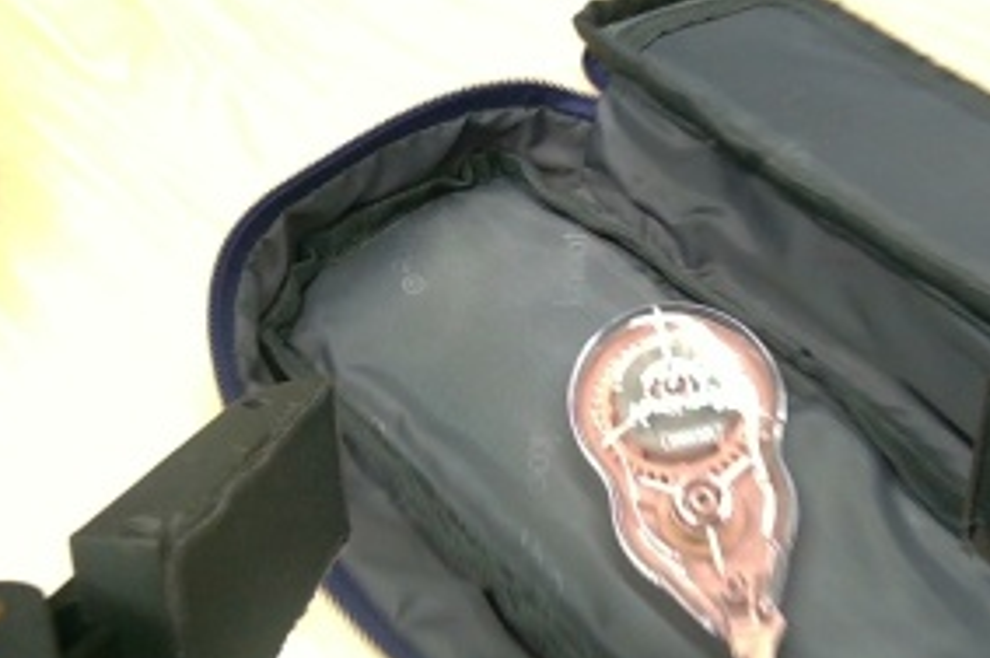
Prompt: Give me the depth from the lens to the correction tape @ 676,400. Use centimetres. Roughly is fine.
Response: 20 centimetres

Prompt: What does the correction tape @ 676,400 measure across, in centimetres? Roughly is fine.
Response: 5 centimetres

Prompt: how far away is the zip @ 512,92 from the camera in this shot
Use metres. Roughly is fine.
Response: 0.22 metres

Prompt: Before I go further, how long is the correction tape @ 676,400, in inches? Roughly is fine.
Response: 4 inches

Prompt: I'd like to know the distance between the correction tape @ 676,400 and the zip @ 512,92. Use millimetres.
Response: 103 millimetres

